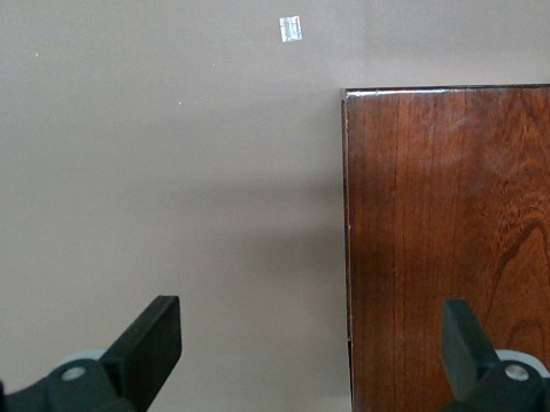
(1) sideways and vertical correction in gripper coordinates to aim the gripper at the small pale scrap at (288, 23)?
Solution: left by 5.4 centimeters, up by 17.6 centimeters
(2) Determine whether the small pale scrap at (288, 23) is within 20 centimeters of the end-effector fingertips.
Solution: nope
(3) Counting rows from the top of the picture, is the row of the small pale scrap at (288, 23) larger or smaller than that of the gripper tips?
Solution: smaller
